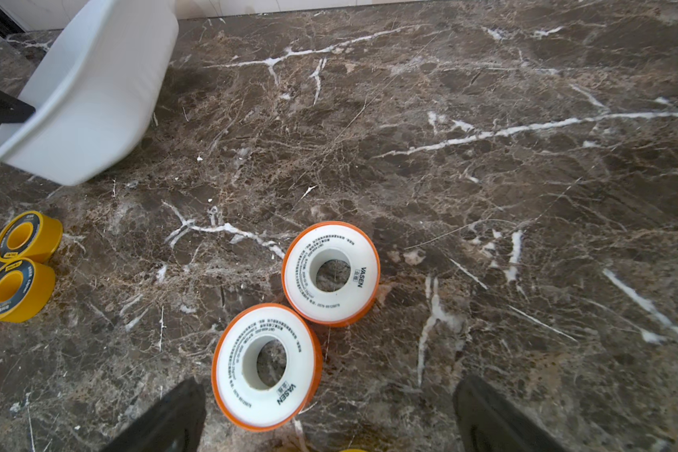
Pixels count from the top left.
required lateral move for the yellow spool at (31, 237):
Left.
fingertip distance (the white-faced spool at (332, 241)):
11.8 centimeters.
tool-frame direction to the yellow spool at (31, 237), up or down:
Down.
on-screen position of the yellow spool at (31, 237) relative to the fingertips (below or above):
Above.
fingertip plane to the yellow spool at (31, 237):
17.7 centimeters.
